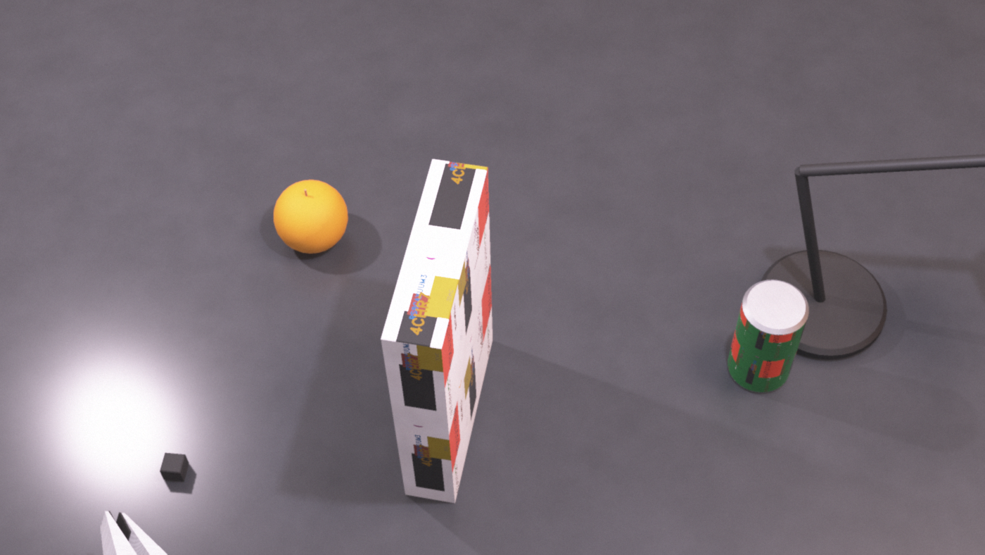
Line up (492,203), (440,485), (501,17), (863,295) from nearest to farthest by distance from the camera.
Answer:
(440,485), (863,295), (492,203), (501,17)

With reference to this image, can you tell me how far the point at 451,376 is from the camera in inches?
46.55

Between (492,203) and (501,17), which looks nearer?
(492,203)

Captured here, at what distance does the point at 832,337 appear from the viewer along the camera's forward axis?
4.685 ft

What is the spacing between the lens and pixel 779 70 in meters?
1.676

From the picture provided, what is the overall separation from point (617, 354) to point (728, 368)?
0.391 ft

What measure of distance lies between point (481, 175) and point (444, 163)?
0.037 meters

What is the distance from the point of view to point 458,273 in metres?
1.144

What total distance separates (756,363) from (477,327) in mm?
293

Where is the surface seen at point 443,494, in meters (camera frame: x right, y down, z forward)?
(-0.049, 0.217, 1.332)

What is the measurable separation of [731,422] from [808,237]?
8.15 inches

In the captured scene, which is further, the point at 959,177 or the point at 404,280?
the point at 959,177

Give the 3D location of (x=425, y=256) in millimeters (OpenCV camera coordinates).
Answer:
(-58, -19, 1155)

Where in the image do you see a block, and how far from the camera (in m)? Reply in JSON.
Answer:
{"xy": [174, 467], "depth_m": 1.348}

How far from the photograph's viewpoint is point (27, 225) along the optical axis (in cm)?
155.4

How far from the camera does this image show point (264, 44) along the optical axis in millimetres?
1716

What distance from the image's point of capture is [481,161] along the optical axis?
5.244ft

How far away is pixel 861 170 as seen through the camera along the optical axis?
1270 mm
